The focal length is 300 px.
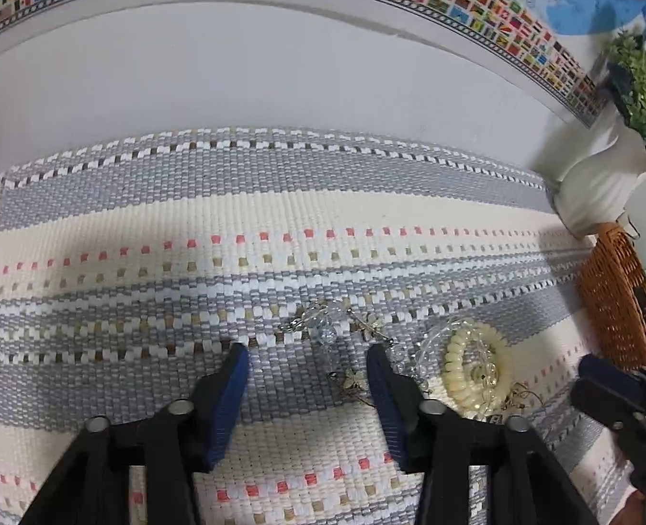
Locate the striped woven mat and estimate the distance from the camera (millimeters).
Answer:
(173, 242), 140 millimeters

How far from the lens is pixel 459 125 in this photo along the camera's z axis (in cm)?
24.0

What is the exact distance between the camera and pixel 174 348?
11.8cm

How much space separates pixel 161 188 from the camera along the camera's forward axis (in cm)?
15.1

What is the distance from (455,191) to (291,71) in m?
0.16

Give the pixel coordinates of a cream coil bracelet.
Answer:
(475, 367)

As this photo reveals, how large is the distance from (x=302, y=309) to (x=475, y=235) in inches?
6.03

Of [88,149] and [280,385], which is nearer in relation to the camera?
[280,385]

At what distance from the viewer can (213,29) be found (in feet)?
0.42

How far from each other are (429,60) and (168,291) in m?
0.24

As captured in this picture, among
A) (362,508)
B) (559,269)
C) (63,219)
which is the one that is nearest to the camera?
(362,508)

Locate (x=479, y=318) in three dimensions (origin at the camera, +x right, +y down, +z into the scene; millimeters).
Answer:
(103, 36, 172)

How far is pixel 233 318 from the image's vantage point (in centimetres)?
13.2

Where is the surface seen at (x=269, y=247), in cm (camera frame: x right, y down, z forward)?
(-2.8, -0.8, 15.4)

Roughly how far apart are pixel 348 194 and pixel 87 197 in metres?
0.17

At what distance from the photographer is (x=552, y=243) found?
25.6 cm

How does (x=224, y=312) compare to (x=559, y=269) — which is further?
(x=559, y=269)

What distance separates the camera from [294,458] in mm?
106

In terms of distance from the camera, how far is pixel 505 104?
22.2cm
